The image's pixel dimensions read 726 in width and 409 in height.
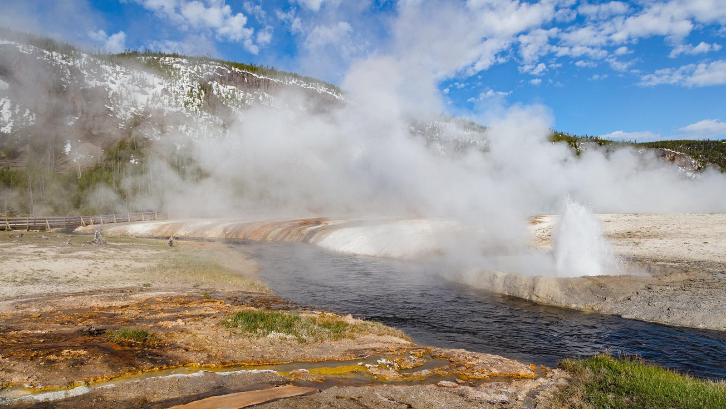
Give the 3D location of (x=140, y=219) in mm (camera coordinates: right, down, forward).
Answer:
(-33744, 2240, 58219)

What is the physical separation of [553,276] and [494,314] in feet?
21.8

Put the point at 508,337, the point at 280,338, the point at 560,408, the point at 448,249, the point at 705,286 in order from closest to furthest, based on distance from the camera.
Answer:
the point at 560,408 → the point at 280,338 → the point at 508,337 → the point at 705,286 → the point at 448,249

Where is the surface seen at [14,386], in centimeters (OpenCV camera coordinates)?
(-597, 312, 657)

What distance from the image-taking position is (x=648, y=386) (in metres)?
6.75

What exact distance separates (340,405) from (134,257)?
2096 centimetres

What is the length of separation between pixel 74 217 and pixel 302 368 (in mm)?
56746

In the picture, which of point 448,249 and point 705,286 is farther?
point 448,249

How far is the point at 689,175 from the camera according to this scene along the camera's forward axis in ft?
251

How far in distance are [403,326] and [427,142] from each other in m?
44.6

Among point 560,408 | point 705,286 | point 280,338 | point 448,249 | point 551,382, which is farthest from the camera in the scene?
point 448,249

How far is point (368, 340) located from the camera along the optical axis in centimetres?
1062

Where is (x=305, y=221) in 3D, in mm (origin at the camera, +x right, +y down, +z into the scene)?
(-7482, 2142, 49562)

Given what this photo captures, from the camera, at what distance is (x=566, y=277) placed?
1758 centimetres

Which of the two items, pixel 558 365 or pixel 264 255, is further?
pixel 264 255

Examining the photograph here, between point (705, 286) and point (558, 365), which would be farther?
point (705, 286)

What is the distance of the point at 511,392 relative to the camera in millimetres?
7473

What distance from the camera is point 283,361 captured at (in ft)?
28.7

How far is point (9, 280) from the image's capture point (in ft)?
51.1

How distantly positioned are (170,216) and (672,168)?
293 feet

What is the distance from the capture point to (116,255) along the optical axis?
22.8 metres

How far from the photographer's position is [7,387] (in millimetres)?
6523

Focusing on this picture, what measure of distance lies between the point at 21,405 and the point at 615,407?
9.41 meters
